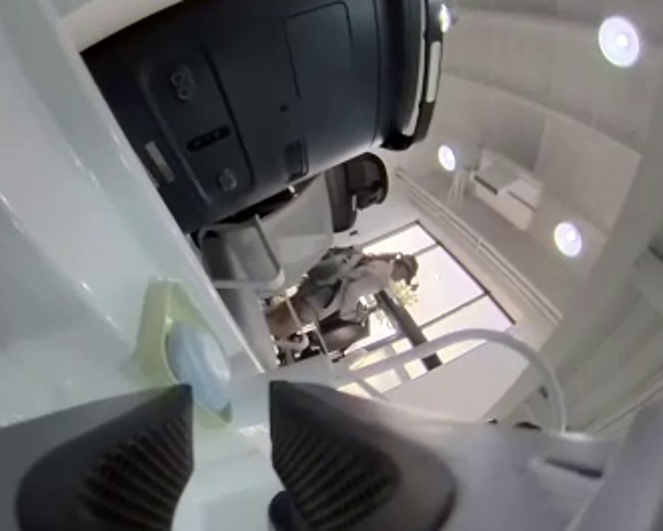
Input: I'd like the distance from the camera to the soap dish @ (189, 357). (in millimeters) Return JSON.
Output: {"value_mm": 186}
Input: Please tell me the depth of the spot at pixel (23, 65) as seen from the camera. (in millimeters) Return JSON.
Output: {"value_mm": 80}
